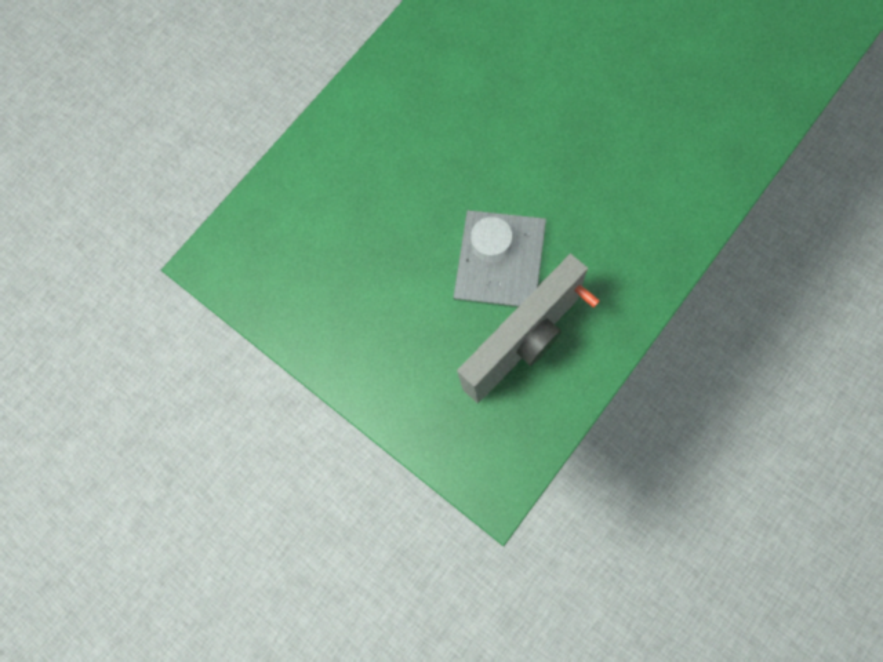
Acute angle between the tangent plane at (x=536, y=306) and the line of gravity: 89 degrees
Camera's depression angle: 74 degrees
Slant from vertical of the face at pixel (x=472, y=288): 90 degrees
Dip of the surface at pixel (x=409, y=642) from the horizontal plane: 0 degrees
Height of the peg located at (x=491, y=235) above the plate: 2.3 centimetres
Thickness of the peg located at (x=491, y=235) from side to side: 4.6 centimetres
